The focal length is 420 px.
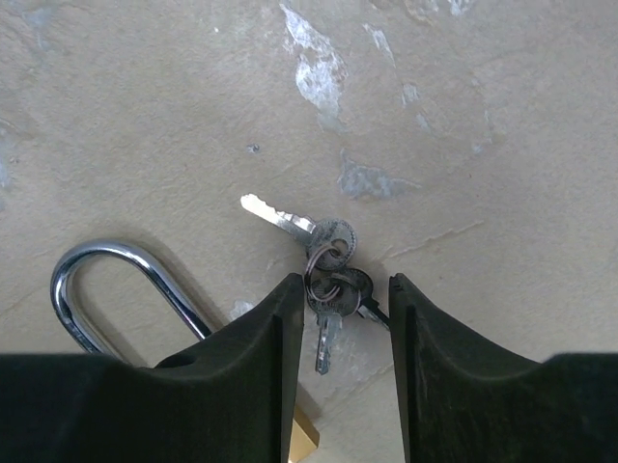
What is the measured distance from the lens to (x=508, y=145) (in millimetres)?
139

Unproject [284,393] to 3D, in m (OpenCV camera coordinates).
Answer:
(-0.006, 0.038, 0.098)

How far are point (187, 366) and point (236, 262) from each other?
90 mm

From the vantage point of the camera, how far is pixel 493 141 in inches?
5.46

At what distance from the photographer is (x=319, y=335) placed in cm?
16.5

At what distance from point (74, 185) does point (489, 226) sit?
150 millimetres

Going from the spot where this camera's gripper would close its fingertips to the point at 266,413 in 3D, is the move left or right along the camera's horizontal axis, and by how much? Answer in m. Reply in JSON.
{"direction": "left", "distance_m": 0.021}

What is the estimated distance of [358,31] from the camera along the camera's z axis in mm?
135

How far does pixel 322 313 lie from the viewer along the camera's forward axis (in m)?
0.160

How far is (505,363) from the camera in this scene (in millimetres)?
68

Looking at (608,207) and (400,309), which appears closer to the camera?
(400,309)

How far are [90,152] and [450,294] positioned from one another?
0.140 m

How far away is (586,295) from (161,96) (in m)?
0.170

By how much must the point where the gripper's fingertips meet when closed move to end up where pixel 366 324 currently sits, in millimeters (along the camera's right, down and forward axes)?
(9, 19, 13)

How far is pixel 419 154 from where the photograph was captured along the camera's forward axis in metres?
0.143

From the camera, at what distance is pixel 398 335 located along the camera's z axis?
4.63 inches

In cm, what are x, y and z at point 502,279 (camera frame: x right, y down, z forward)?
(7.3, 1.8, 15.1)

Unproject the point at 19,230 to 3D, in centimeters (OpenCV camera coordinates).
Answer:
(-10.7, 0.0, 16.5)

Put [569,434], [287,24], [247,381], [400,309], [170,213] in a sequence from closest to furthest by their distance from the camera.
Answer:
[569,434] < [247,381] < [400,309] < [287,24] < [170,213]

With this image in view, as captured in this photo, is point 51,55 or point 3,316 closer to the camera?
point 51,55

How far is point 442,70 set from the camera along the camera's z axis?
135mm

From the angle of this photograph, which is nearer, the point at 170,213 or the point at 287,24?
the point at 287,24

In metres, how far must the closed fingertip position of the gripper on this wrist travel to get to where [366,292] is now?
0.012

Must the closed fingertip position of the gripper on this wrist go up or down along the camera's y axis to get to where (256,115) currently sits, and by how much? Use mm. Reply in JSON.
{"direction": "up", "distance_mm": 57}

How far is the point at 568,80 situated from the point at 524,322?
0.089m

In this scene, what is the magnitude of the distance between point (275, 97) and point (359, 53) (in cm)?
3.1

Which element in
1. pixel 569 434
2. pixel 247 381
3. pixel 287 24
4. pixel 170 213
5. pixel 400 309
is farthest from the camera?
pixel 170 213
